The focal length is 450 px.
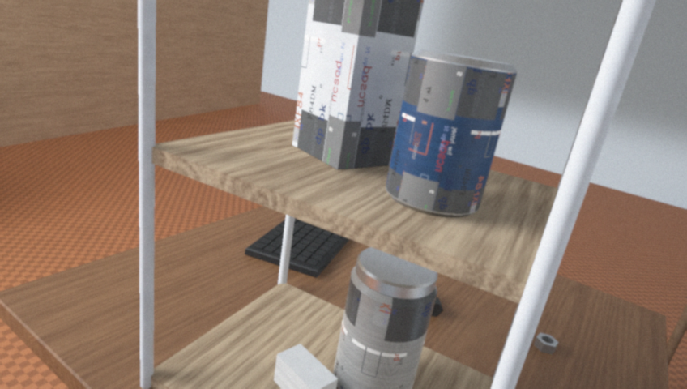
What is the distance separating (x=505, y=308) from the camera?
2.323 ft

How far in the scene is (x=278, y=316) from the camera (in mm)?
578

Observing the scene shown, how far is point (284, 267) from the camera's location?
641mm

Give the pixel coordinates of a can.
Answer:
[448, 132]

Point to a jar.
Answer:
(384, 322)

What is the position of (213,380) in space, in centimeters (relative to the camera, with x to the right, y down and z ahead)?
(-13.4, 19.2, 46.2)

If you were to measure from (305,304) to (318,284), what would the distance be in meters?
0.079

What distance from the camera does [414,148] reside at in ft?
1.027

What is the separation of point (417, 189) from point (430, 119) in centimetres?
5.0

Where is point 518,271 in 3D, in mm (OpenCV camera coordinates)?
(102, 45, 261)

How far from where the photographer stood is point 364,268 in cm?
42.6

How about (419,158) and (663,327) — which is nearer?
(419,158)

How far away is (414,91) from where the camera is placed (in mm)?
308

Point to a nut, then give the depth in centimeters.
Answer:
(546, 344), 61.2 centimeters

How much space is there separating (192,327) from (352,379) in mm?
223

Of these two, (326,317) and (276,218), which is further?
(276,218)

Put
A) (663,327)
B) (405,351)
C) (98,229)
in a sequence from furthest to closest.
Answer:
(98,229) → (663,327) → (405,351)

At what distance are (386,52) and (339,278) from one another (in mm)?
427

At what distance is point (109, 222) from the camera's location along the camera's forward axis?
86.04 inches

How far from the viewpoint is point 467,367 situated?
0.541m
